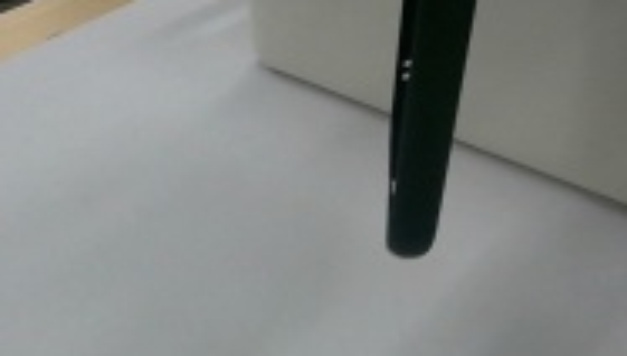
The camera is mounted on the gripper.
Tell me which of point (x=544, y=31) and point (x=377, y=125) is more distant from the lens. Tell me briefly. Point (x=377, y=125) is deeper.
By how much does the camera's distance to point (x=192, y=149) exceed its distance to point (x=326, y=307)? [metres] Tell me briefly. 0.082 metres behind.
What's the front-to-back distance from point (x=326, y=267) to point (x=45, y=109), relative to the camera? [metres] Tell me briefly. 0.090 metres behind.
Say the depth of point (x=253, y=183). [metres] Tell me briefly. About 0.335 metres from the camera.
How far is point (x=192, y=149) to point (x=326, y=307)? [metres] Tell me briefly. Around 0.121 metres.
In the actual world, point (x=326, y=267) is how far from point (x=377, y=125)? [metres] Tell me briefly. Looks like 0.108 metres.
